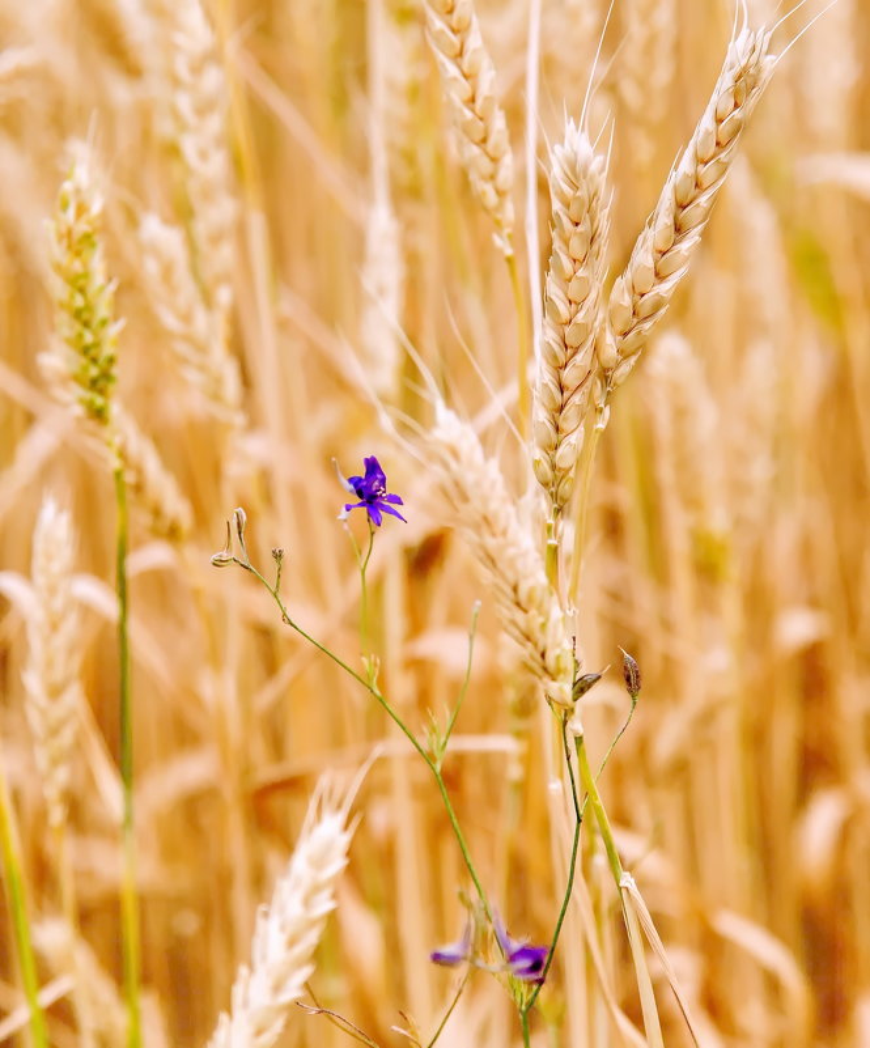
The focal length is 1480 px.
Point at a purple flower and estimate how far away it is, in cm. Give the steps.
Pixel: (372, 492)
Opposite edges: (363, 459), (406, 522)
Apparent size = √((406 - 363)² + (522 - 459)²) = 76 px
Physical size ≈ 1.8 cm
Distance from the camera = focal length · physical size / apparent size = 1480 · 1.8 / 76 = 35.1 cm
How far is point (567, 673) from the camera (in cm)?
31.7
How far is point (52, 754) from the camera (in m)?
0.43
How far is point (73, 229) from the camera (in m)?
0.40
